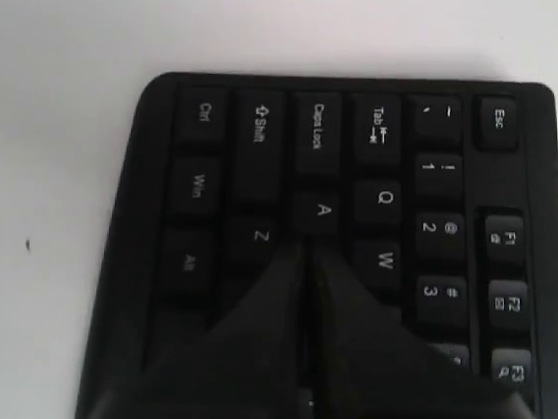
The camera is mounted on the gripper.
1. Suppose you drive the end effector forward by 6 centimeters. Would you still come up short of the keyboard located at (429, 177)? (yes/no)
no
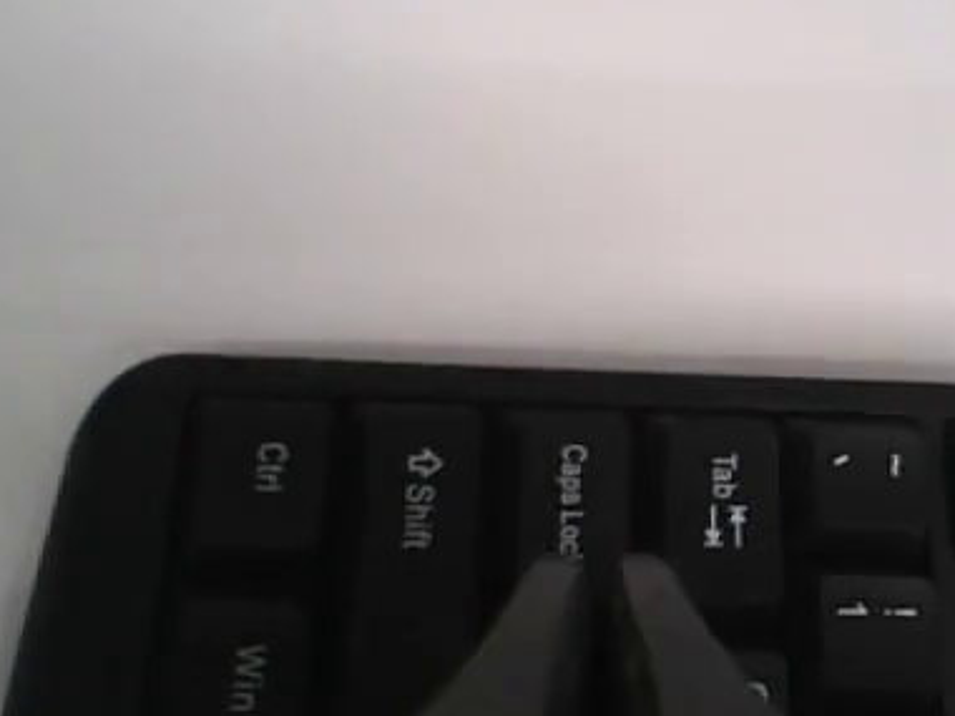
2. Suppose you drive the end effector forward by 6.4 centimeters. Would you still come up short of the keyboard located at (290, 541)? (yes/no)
no
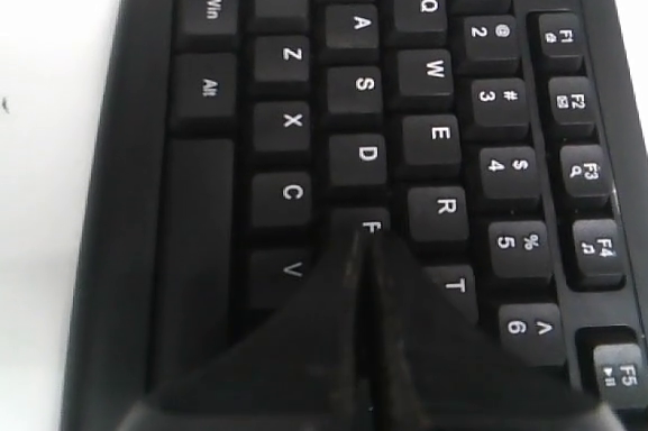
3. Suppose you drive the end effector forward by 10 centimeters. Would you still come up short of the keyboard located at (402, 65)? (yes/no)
no
